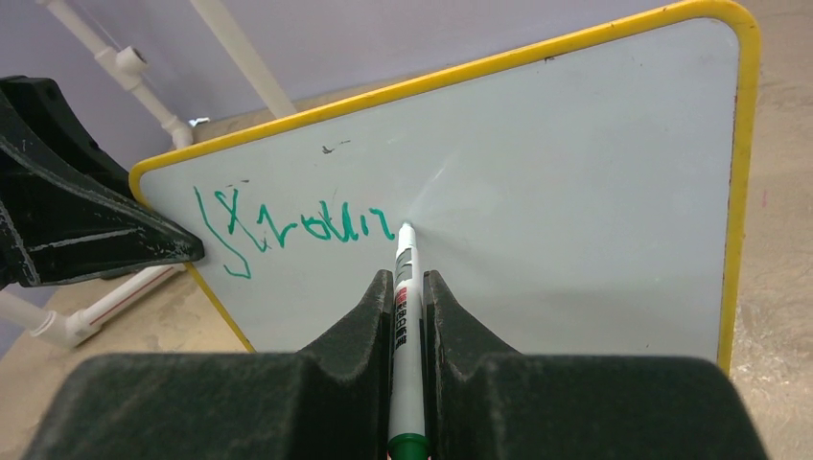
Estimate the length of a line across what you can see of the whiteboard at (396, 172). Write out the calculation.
True size: about 28.2 cm
Edges: (139, 164), (745, 185)
Size in the image = sqrt((745 - 139)^2 + (185 - 164)^2) = 606 px
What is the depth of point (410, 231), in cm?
19.7
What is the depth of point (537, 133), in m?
0.164
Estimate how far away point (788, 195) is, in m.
0.307
